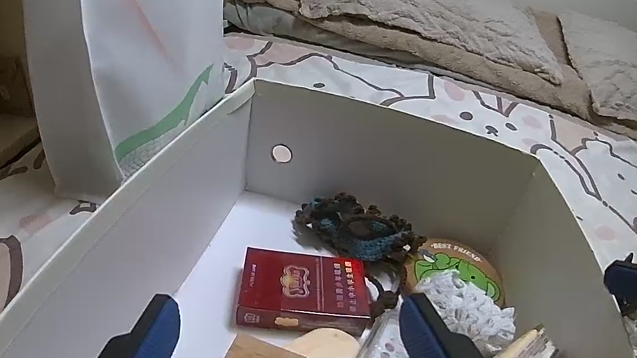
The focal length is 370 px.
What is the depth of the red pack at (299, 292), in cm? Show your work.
Real size ≈ 8.7 cm
Opposite edges: (241, 286), (368, 300)
Size in pixels = √((368 - 241)² + (300 - 286)²) = 128 px
Distance from the camera = focal length × real size / size in pixels = 370 × 8.7 / 128 = 25.1 cm
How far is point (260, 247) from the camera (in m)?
0.303
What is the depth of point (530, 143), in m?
0.507
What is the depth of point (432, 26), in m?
0.716
